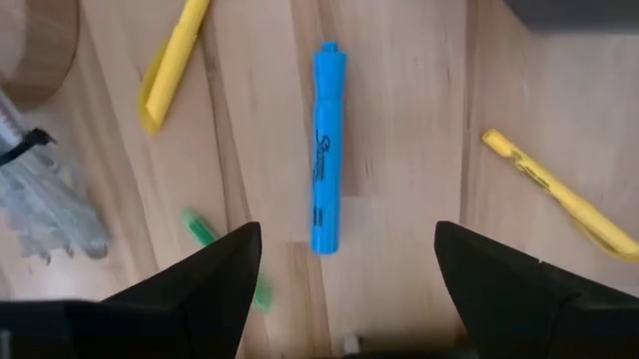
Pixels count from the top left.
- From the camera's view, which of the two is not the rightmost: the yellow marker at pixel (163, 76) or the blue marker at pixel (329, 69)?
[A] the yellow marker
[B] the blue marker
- [A] the yellow marker
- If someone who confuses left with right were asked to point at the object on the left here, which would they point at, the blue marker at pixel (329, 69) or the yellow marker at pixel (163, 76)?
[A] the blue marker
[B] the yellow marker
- [A] the blue marker
